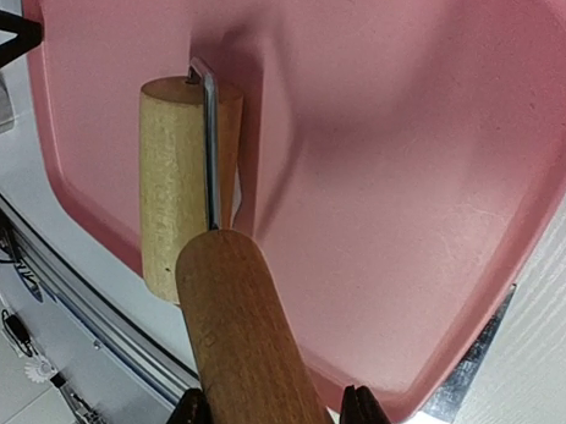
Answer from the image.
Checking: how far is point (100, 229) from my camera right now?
The depth is 29.1 cm.
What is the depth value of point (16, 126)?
It's roughly 33.5 cm from the lens.
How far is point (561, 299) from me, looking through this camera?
Approximately 12.8 cm.
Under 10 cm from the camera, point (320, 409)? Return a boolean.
true
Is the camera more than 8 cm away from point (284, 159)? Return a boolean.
true
